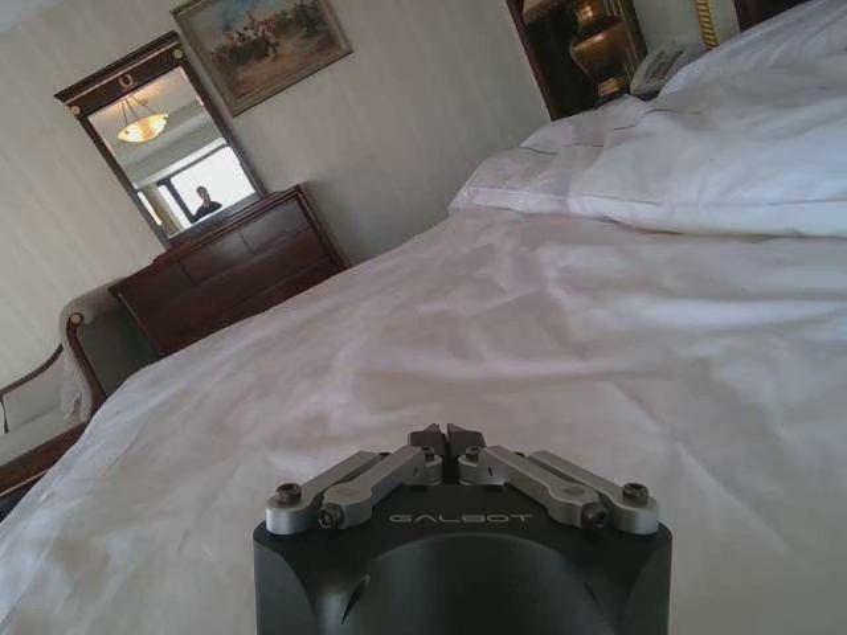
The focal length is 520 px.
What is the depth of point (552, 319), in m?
0.546
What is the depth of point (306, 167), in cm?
312.8
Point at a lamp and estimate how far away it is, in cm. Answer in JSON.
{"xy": [139, 128], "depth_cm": 290.2}
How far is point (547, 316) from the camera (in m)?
0.558
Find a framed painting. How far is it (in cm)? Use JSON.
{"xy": [257, 46], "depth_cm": 289.8}
